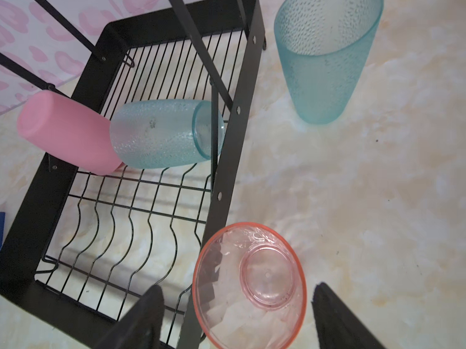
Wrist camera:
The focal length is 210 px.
Prompt: Going 39cm along the direction the fingers point: short of the dish rack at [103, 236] still? Return JSON.
Response: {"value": false}

Prompt: Where is the frosted tumbler at [325, 21] left-right relative to the gripper fingers, and how far? I need it in cm. Return JSON. Positive means right.
Response: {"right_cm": 9.0}

Prompt: up/down in my cam frame to face the frosted tumbler at [325, 21]
Return JSON.
Response: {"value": "up"}

Prompt: Give me the depth of the pink cup. I need it in cm. Return JSON.
Response: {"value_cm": 24.1}

Prompt: Would you say the dish rack is left or right of the gripper? Return JSON.
Response: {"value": "left"}

